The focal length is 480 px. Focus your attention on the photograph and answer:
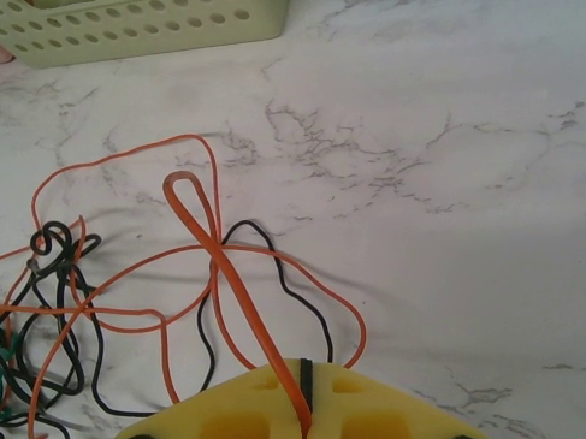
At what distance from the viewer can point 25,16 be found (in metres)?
0.275

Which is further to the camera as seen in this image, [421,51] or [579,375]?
[421,51]

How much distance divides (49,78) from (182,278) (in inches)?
7.75

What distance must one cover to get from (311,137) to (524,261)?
111 millimetres

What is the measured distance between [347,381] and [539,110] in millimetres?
171

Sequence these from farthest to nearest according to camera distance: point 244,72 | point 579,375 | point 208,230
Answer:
point 244,72 > point 208,230 > point 579,375

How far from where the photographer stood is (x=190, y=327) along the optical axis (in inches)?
8.32

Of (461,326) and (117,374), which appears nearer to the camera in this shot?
(461,326)

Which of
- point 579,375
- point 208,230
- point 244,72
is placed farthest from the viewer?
point 244,72

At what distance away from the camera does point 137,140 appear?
27.1cm

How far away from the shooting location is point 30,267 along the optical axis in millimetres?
252

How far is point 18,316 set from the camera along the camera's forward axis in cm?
24.4

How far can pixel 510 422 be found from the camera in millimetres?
159

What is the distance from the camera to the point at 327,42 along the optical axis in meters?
0.256

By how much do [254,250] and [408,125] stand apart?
0.091 meters

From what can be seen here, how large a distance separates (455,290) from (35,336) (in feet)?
0.653

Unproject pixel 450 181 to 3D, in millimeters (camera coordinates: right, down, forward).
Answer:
(67, -16, 200)

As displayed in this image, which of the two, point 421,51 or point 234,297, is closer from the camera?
point 234,297

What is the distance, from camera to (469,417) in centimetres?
16.3

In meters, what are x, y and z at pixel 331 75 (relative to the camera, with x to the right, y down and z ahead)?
(0.020, -0.075, 0.245)

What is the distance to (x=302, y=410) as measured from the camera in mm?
71

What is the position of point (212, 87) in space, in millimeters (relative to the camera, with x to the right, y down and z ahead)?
(-46, -76, 269)

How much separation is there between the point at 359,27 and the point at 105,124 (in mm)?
160
